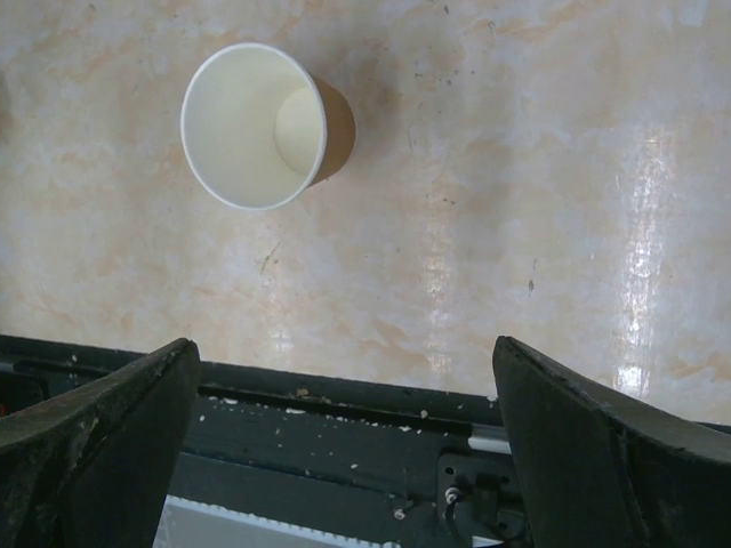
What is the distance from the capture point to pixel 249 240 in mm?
389

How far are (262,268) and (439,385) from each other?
0.164 meters

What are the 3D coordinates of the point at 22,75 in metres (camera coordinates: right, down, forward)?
(-0.297, -0.172, 0.420)

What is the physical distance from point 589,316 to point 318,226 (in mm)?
197

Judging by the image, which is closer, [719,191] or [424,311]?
[719,191]

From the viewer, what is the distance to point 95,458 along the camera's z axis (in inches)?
3.45

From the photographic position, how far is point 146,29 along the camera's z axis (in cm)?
37.1

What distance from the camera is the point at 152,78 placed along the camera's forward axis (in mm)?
380

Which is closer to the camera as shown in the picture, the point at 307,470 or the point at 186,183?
the point at 186,183

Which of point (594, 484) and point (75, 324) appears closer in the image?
point (594, 484)

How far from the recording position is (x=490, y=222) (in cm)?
32.7

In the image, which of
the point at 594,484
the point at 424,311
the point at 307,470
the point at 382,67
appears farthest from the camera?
the point at 307,470

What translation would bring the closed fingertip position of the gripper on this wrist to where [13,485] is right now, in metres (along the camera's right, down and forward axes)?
(-0.043, 0.008, -0.082)

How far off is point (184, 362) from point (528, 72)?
0.869 feet

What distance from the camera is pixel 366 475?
15.99 inches

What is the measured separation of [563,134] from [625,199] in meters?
0.054

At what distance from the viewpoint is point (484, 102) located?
31.0 cm

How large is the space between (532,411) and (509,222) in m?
0.222

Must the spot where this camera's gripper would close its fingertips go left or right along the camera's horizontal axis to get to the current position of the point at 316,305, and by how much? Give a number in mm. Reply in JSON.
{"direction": "left", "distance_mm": 32}

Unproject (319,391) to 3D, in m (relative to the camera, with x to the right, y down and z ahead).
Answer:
(-0.039, 0.098, 0.411)

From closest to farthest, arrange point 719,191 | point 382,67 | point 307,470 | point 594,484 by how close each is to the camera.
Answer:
point 594,484, point 719,191, point 382,67, point 307,470

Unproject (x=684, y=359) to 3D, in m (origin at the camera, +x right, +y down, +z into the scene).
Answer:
(0.201, 0.054, 0.311)

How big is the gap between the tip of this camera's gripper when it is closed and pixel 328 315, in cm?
23.6

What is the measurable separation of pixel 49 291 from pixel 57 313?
23mm

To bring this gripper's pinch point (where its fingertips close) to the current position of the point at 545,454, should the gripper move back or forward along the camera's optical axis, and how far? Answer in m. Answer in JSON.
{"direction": "back", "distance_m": 0.038}

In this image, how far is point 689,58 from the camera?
272 mm

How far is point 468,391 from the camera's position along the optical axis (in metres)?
0.362
